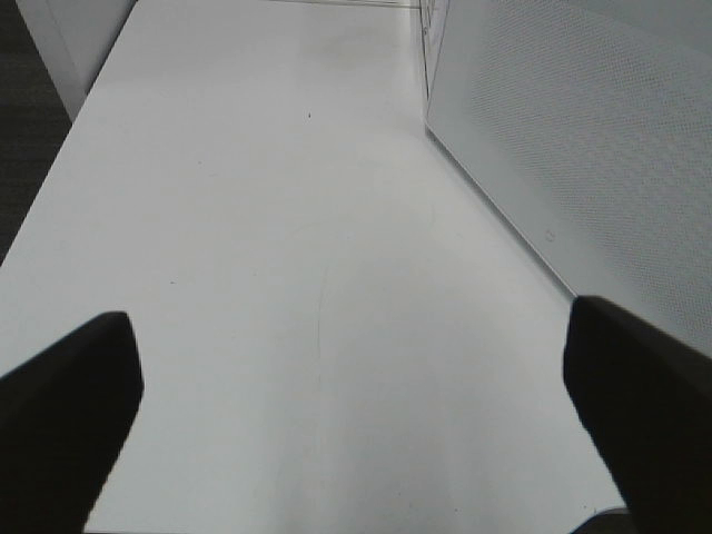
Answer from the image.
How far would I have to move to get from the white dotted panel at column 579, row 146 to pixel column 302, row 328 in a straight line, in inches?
9.3 inches.
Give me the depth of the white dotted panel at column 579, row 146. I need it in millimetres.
374 millimetres.
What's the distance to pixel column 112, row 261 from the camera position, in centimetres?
44.9 centimetres.
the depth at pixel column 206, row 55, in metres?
0.633 metres.
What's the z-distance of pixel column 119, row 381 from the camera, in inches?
4.4 inches.
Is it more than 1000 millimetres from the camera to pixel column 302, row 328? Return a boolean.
False
